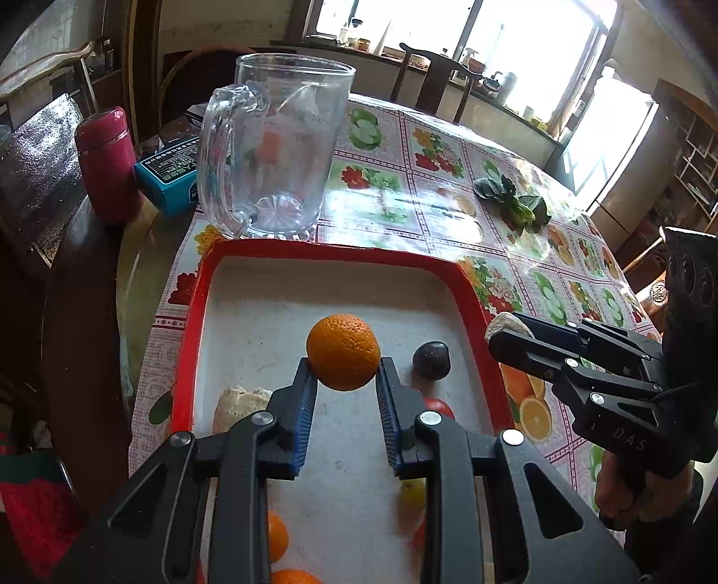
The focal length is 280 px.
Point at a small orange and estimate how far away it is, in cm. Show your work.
Position in the image: (342, 347)
Endpoints: (325, 317), (360, 386)
Size in pixels = √((360 − 325)² + (386 − 317)²) = 77 px
Real size ≈ 3.2 cm
Distance from the camera = focal length × real size / size in pixels = 280 × 3.2 / 77 = 11.6 cm
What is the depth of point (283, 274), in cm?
20.3
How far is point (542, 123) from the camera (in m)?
1.226
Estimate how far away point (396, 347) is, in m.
0.199
